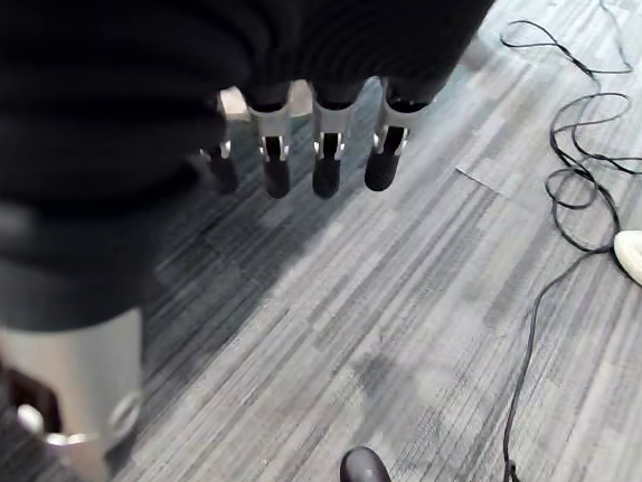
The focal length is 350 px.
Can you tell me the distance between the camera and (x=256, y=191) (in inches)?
29.63

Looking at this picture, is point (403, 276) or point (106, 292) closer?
point (106, 292)

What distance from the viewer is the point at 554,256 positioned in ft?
2.22

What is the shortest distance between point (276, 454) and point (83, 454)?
0.50 m

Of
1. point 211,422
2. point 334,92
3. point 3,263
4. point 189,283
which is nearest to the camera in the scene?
point 3,263

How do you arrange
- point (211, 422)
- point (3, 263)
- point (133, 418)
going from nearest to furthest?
point (3, 263) → point (133, 418) → point (211, 422)

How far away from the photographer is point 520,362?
0.57 m

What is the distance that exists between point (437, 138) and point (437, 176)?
0.373 feet

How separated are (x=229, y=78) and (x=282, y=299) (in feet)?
1.88

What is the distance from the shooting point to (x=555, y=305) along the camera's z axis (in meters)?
0.62

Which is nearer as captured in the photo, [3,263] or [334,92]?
[3,263]

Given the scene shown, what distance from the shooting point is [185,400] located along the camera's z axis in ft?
1.76

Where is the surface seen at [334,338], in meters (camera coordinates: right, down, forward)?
(0.024, 0.166, 0.588)

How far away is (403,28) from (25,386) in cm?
10.4

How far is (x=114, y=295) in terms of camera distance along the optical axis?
68 mm

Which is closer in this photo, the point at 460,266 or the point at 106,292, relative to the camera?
the point at 106,292

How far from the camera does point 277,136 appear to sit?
0.529ft

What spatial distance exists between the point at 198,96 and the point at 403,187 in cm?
72.8

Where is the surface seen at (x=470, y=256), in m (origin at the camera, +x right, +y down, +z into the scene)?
(0.283, 0.031, 0.673)

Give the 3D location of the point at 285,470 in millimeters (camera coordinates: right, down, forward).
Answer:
(-51, 330, 493)

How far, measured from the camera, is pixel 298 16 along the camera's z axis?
7.0cm

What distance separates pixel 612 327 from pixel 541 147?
42.0cm

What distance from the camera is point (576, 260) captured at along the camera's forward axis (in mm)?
672
